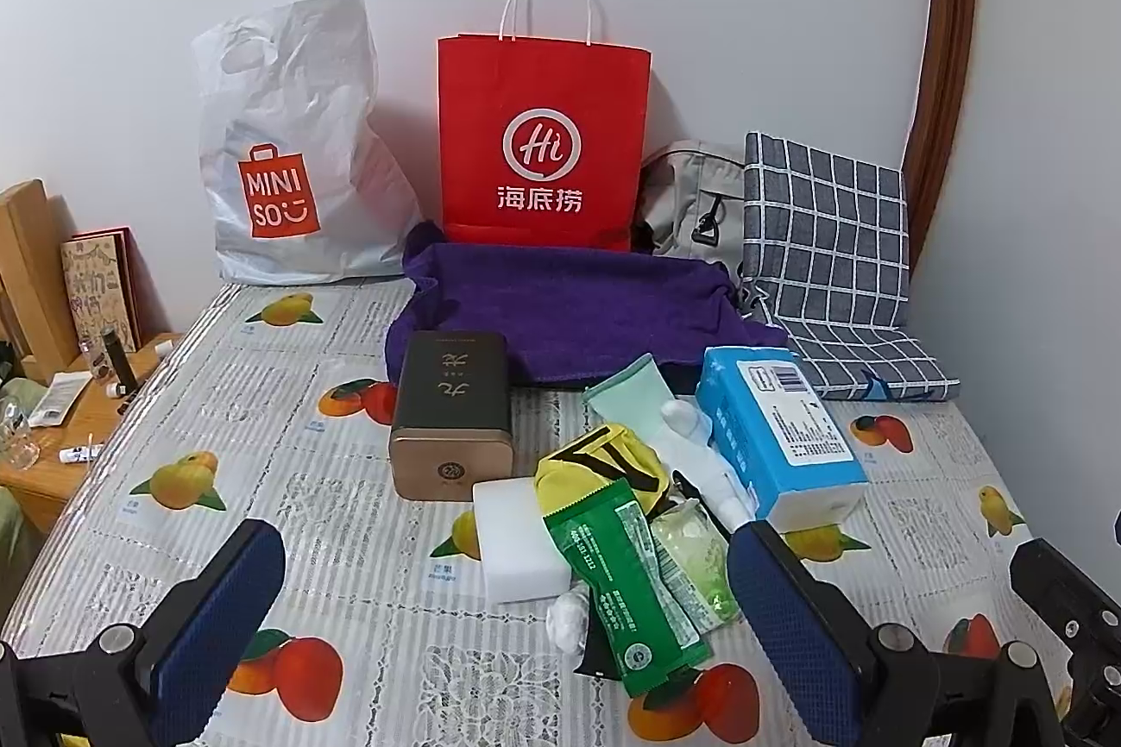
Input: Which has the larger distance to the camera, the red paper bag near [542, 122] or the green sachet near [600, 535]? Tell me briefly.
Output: Probably the red paper bag.
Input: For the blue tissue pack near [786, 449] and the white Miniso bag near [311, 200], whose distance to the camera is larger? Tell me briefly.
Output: The white Miniso bag.
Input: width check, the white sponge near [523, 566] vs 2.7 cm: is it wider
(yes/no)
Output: Yes.
